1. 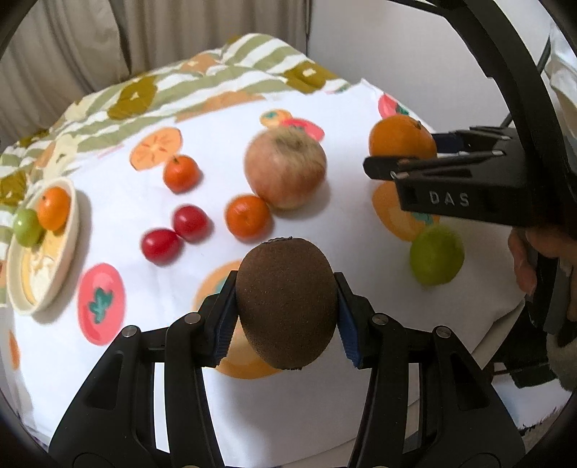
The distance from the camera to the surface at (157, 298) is 16cm.
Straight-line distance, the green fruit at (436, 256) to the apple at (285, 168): 13cm.
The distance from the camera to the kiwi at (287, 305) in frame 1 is 8cm.
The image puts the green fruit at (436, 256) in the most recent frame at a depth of 14cm.
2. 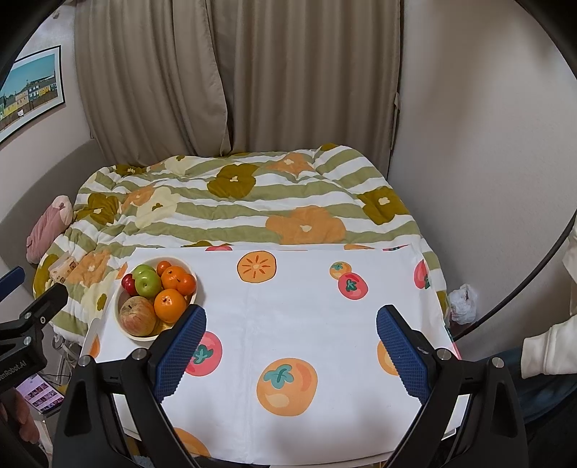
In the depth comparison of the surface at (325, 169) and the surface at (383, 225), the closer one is the surface at (383, 225).
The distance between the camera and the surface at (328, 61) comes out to 91cm.
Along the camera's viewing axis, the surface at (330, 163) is 109cm out.
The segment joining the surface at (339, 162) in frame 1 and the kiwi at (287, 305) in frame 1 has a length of 19cm.
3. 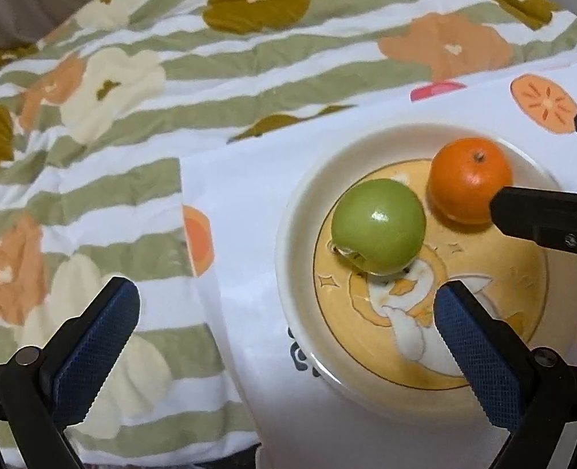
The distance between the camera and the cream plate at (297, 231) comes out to 21cm.
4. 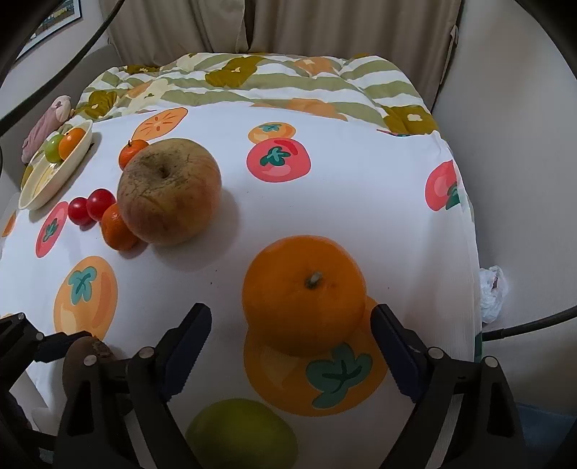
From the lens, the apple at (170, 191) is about 10cm away.
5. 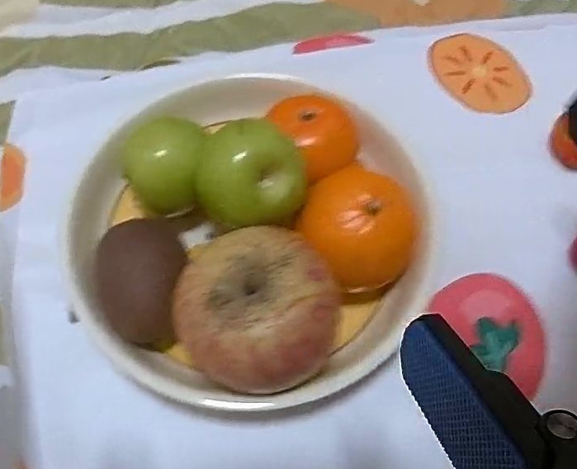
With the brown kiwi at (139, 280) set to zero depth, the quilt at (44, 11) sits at 40cm.
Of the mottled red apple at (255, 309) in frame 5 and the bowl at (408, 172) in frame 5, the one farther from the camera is the bowl.
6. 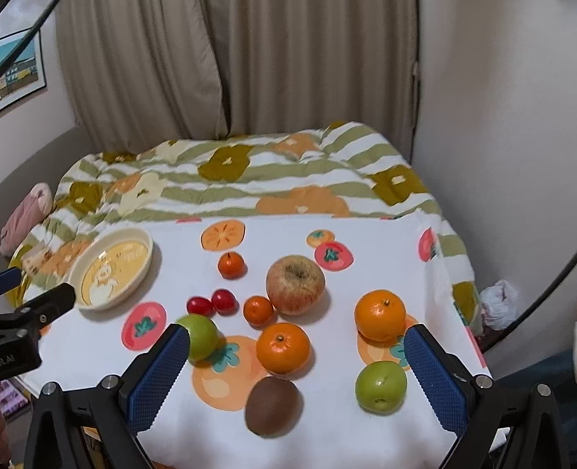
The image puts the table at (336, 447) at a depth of 18cm.
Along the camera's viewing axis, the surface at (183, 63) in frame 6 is 99cm out.
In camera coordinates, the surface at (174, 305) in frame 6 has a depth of 33cm.
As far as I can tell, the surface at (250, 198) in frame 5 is 22cm from the camera.
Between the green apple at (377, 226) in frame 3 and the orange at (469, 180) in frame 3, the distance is 7cm.
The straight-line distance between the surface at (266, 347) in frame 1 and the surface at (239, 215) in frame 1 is 11cm.
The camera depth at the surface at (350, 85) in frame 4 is 54cm.
